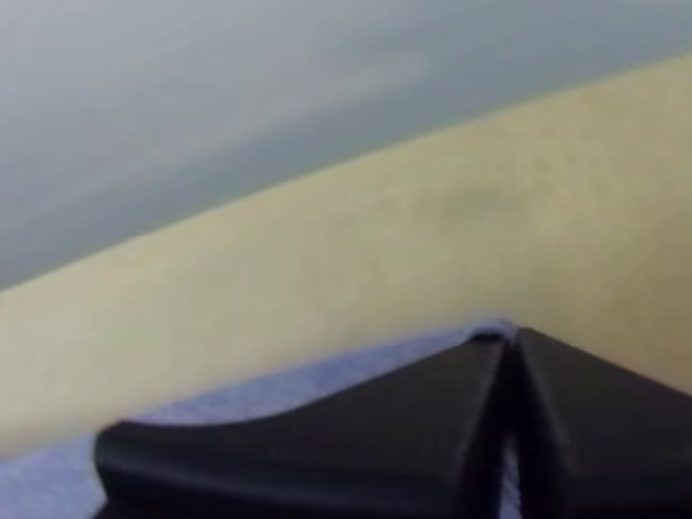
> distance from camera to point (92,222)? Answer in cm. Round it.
Approximately 47 cm
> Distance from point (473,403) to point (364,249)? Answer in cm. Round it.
Approximately 16 cm
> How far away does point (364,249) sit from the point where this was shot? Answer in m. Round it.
Approximately 0.22 m
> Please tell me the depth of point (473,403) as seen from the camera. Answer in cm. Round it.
Approximately 7 cm
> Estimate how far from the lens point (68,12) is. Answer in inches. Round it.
Approximately 12 in
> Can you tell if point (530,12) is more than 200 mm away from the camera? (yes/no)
Yes
